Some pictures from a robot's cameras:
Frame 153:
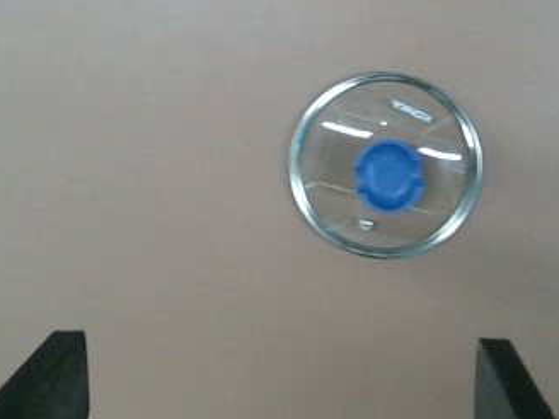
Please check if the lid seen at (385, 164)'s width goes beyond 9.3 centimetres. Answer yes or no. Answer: yes
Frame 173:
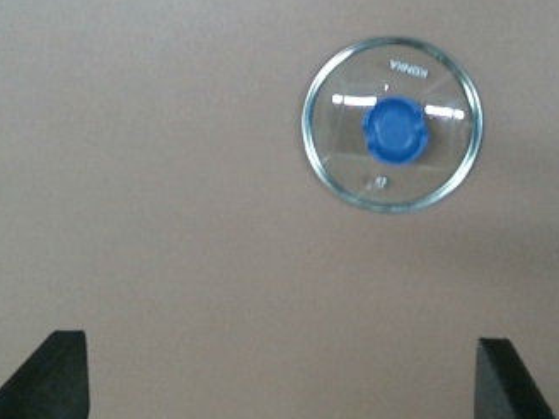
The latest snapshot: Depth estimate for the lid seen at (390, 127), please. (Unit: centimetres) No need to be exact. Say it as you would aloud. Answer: fifty-nine centimetres
